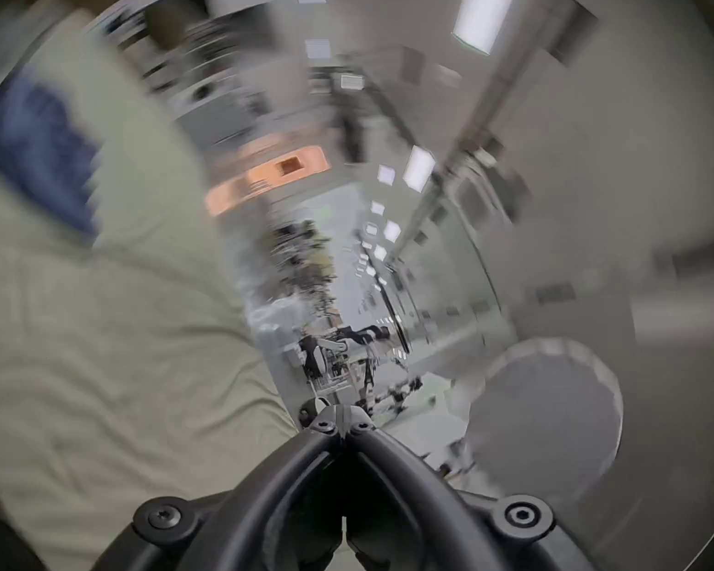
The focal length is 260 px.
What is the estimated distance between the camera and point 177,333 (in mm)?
539

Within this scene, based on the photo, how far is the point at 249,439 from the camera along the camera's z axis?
0.754m

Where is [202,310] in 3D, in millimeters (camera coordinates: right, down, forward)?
(-484, 75, 719)

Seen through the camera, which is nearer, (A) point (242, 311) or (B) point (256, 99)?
(A) point (242, 311)

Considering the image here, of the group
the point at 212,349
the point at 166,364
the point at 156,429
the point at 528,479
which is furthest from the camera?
the point at 528,479

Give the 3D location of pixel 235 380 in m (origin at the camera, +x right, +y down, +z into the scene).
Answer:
(-0.434, 0.338, 0.821)

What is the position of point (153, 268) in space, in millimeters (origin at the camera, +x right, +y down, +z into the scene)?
(-484, -48, 494)

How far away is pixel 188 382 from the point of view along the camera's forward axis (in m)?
0.524

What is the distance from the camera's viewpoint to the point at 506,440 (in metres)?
1.006

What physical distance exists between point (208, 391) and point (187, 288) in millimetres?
304

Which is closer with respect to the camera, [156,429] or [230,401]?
[156,429]

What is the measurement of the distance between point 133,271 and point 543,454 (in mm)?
1630

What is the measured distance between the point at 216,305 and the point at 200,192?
48.8 centimetres

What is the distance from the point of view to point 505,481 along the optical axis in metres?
0.886

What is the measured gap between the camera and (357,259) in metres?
6.198

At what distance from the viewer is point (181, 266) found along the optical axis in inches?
25.39

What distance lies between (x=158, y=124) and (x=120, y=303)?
2.122 feet

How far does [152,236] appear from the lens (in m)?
0.511

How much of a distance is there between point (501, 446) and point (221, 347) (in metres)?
1.344

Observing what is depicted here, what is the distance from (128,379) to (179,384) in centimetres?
17.1

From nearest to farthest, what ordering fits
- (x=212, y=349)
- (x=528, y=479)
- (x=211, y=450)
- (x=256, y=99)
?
1. (x=211, y=450)
2. (x=212, y=349)
3. (x=528, y=479)
4. (x=256, y=99)

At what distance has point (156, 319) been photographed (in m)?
0.463
